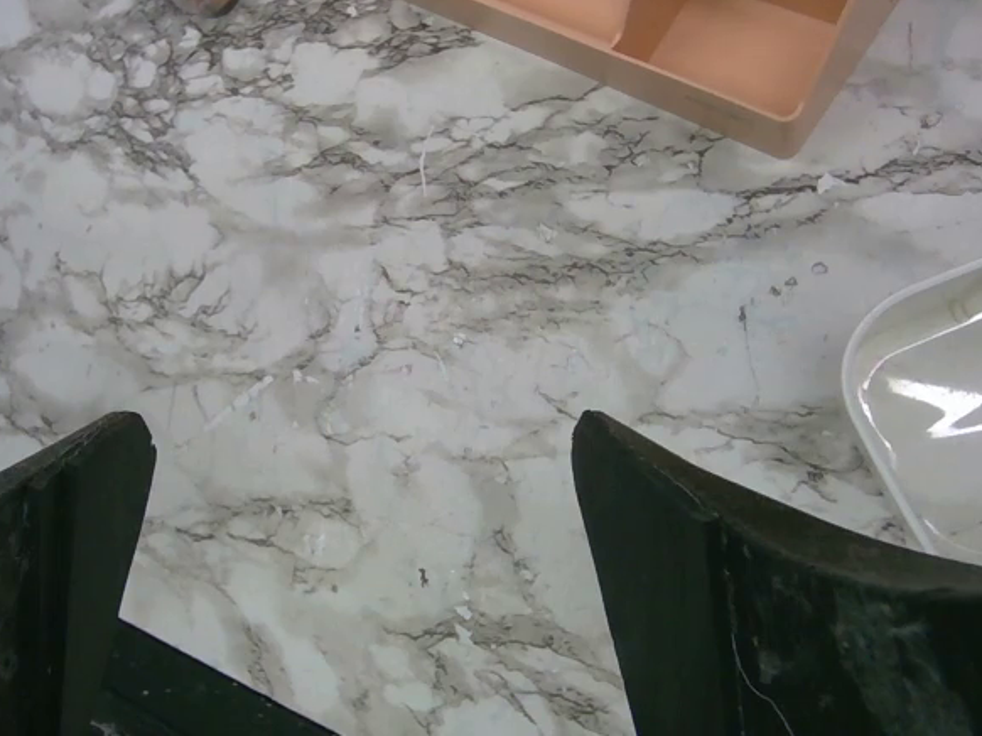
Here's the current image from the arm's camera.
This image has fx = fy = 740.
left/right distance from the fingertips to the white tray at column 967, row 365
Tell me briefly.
I'd say 22.8 centimetres to the right.
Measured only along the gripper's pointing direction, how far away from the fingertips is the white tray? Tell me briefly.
8.7 centimetres from the fingertips.
